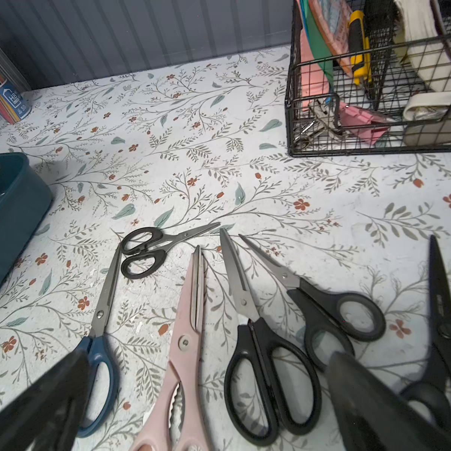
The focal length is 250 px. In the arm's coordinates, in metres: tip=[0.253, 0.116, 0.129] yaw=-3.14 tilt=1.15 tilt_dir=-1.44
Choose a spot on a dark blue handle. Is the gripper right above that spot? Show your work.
Dark blue handle: pixel (92, 345)
Spot straight below the gripper: (257, 399)
Gap right in the image ~ -0.153 m
Gap up in the image ~ 0.042 m
Image right, in the arm's axes = (cos(yaw), sin(yaw)) = (cos(-3.14), sin(-3.14)) = (-1.000, -0.002)
Image up, in the arm's axes = (-sin(yaw), cos(yaw)) = (0.002, -1.000)
Move = gap right * image right + gap up * image up = -0.153 * (-1.000, -0.002) + 0.042 * (0.002, -1.000) = (0.153, -0.042) m
New position = tip + move = (0.253, 0.116) + (0.153, -0.042) = (0.406, 0.074) m
Distance to move = sqrt(0.153**2 + (-0.042)**2) = 0.159 m
Lined up (within 0.02 m)? 0.159 >= 0.02, so no
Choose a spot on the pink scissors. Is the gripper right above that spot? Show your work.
Pink scissors: pixel (182, 365)
Spot straight below the gripper: (257, 399)
Gap right in the image ~ -0.059 m
Gap up in the image ~ 0.022 m
Image right, in the arm's axes = (cos(yaw), sin(yaw)) = (cos(-3.14), sin(-3.14)) = (-1.000, -0.002)
Image up, in the arm's axes = (-sin(yaw), cos(yaw)) = (0.002, -1.000)
Move = gap right * image right + gap up * image up = -0.059 * (-1.000, -0.002) + 0.022 * (0.002, -1.000) = (0.059, -0.022) m
New position = tip + move = (0.253, 0.116) + (0.059, -0.022) = (0.312, 0.094) m
Distance to move = sqrt(0.059**2 + (-0.022)**2) = 0.063 m
Lined up (within 0.02 m)? 0.063 >= 0.02, so no
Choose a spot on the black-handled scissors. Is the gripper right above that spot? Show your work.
Black-handled scissors: pixel (320, 304)
Spot straight below the gripper: (257, 399)
Gap right in the image ~ 0.059 m
Gap up in the image ~ 0.059 m
Image right, in the arm's axes = (cos(yaw), sin(yaw)) = (cos(-3.14), sin(-3.14)) = (-1.000, -0.002)
Image up, in the arm's axes = (-sin(yaw), cos(yaw)) = (0.002, -1.000)
Move = gap right * image right + gap up * image up = 0.059 * (-1.000, -0.002) + 0.059 * (0.002, -1.000) = (-0.059, -0.059) m
New position = tip + move = (0.253, 0.116) + (-0.059, -0.059) = (0.194, 0.057) m
Distance to move = sqrt((-0.059)**2 + (-0.059)**2) = 0.083 m
Lined up (within 0.02 m)? 0.083 >= 0.02, so no
